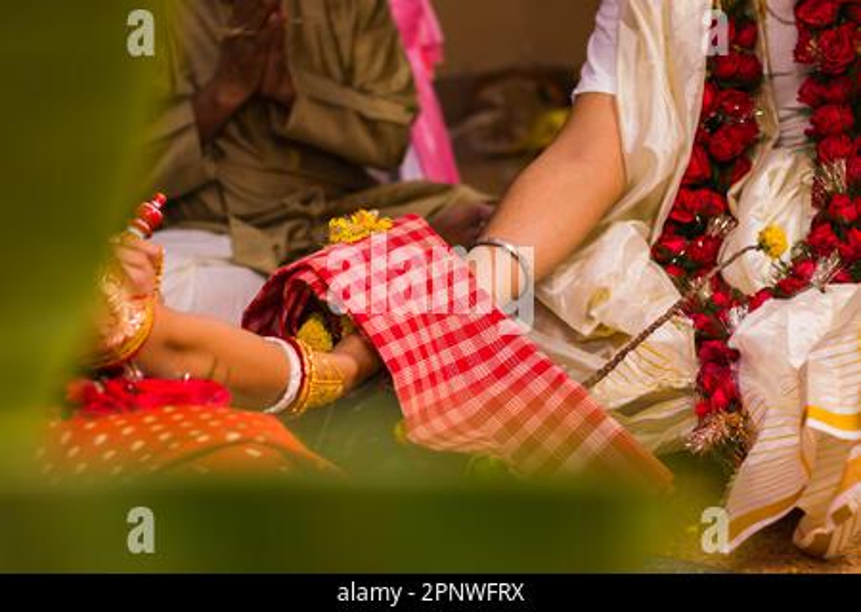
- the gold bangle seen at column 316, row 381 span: 0.06 m.
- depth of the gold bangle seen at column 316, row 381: 2.01 m.
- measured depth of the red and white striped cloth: 2.06 m.
